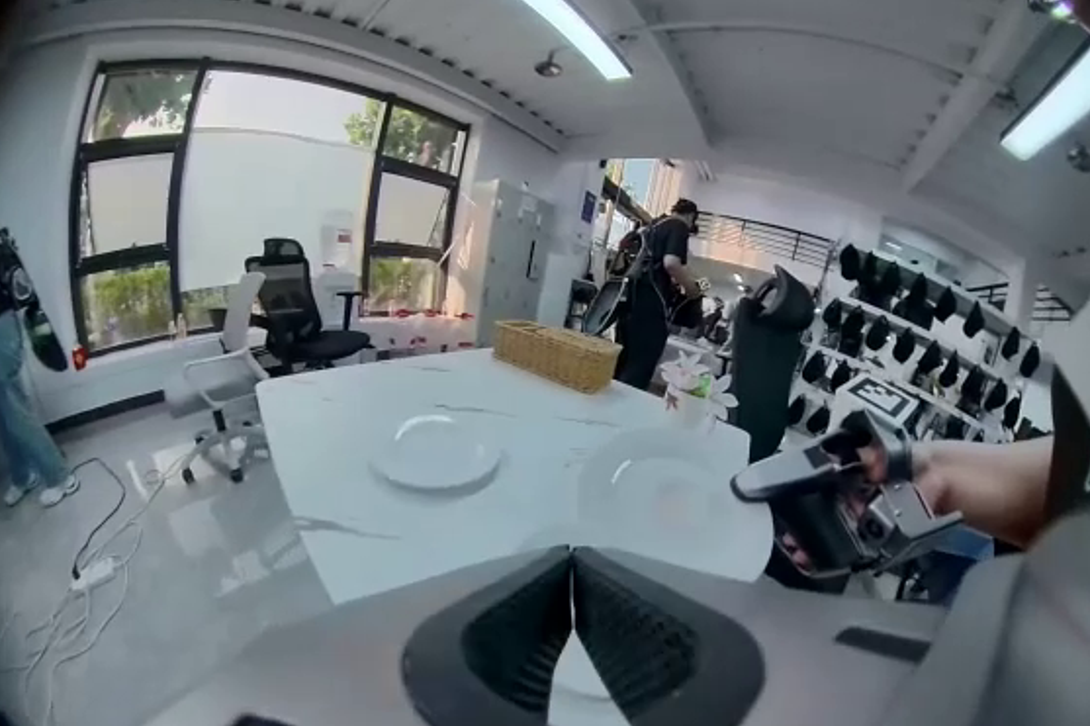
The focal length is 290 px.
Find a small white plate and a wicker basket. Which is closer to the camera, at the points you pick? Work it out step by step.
Small white plate: pixel (433, 453), depth ≈ 33.8 cm
Wicker basket: pixel (580, 363), depth ≈ 63.0 cm
Compare the depths: 33.8 < 63.0
Closer to the camera: small white plate
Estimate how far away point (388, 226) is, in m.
2.476
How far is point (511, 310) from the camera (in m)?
3.301
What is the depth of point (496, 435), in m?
0.411
